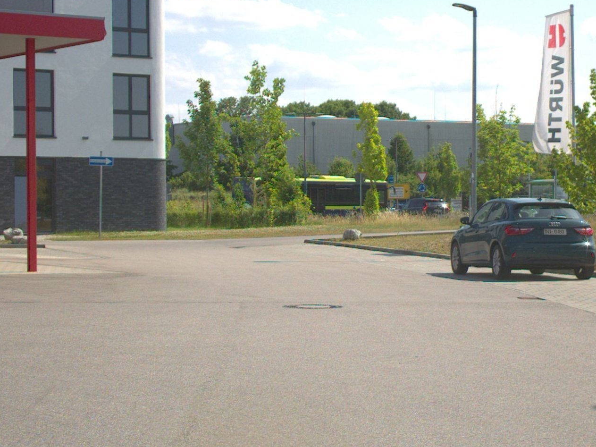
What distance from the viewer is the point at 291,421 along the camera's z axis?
34.3ft

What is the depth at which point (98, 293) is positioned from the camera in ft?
73.4

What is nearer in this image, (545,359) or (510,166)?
(545,359)

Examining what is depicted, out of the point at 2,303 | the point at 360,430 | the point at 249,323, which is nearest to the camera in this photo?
the point at 360,430

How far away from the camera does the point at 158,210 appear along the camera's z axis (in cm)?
6323

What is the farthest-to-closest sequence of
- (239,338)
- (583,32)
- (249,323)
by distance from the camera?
(583,32) → (249,323) → (239,338)

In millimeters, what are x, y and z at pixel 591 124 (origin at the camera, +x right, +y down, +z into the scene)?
(7319, -2447, 40076)

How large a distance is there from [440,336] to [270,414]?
5813 mm

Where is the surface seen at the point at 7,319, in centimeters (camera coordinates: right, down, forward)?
(-331, 108, 1857)

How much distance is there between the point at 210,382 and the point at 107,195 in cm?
4967

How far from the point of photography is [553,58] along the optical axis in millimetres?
44876

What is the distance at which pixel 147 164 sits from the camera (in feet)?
206

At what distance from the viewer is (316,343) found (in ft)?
51.9

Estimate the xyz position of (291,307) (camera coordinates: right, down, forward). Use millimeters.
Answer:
(-82, 1056, 20358)

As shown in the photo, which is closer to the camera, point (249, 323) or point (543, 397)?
point (543, 397)

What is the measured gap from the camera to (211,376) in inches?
515

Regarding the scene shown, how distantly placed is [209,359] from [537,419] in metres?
4.40

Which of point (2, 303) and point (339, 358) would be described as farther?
point (2, 303)

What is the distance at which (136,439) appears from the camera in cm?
984

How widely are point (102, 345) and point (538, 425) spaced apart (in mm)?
6317

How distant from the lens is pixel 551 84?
147ft

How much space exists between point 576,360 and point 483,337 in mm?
2200

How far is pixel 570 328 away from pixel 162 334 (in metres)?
4.43
